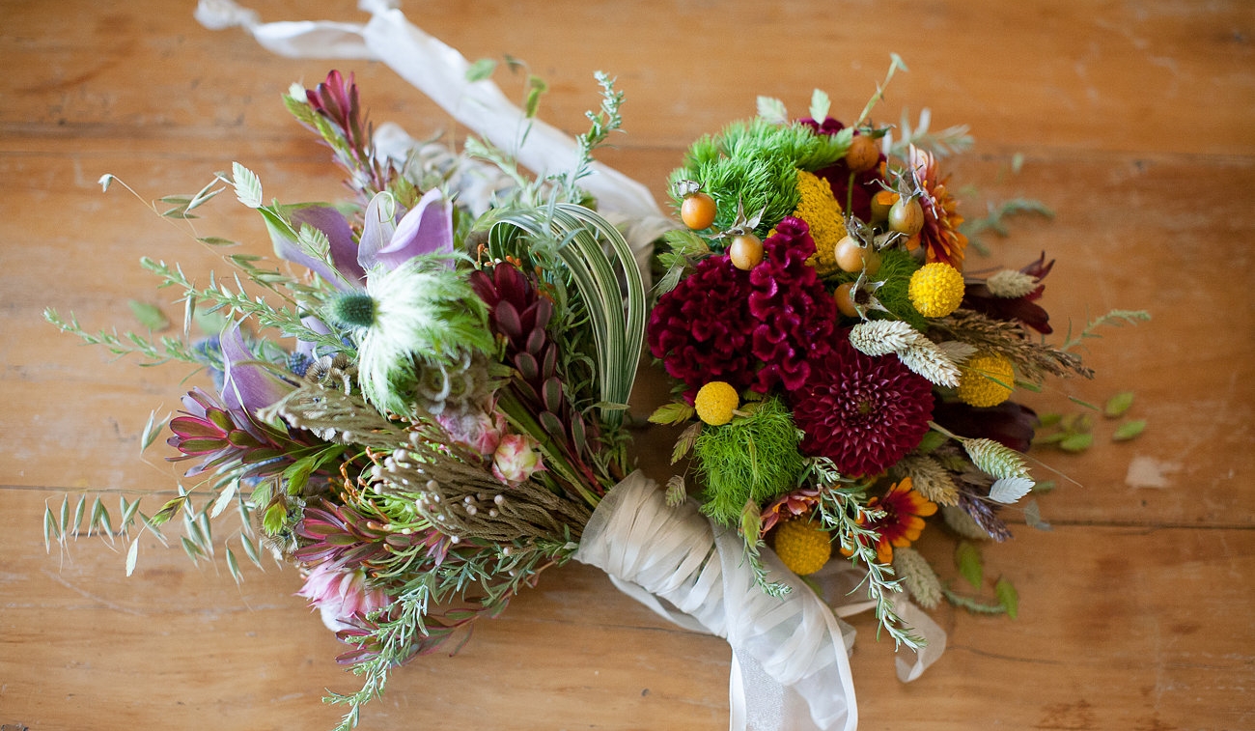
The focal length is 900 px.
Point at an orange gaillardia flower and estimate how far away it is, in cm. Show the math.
Pixel: (936, 212)
Edges: (912, 145), (959, 270)
Span in the image = √((959 - 912)² + (270 - 145)²) = 134 px
True span ≈ 7.2 cm
Depth = focal length × true span / span in the image = 900 × 7.2 / 134 = 48.4 cm
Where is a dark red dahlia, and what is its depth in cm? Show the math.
Pixel: (861, 409)
Edges: (790, 397), (928, 421)
Span in the image = √((928 - 790)² + (421 - 397)²) = 140 px
True span ≈ 7.2 cm
Depth = focal length × true span / span in the image = 900 × 7.2 / 140 = 46.3 cm
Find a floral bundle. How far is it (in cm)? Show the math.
Pixel: (844, 348)
Edges: (764, 102), (919, 644)
Span in the image = √((919 - 764)² + (644 - 102)²) = 564 px
True span ≈ 29.8 cm
Depth = focal length × true span / span in the image = 900 × 29.8 / 564 = 47.6 cm
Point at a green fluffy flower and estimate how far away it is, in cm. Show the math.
Pixel: (412, 328)
Edges: (360, 382), (460, 275)
Span in the image = √((460 - 360)² + (382 - 275)²) = 146 px
True span ≈ 6.4 cm
Depth = focal length × true span / span in the image = 900 × 6.4 / 146 = 39.5 cm
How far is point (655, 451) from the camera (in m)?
0.545
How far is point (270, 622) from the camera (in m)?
0.569
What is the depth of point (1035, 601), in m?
0.581
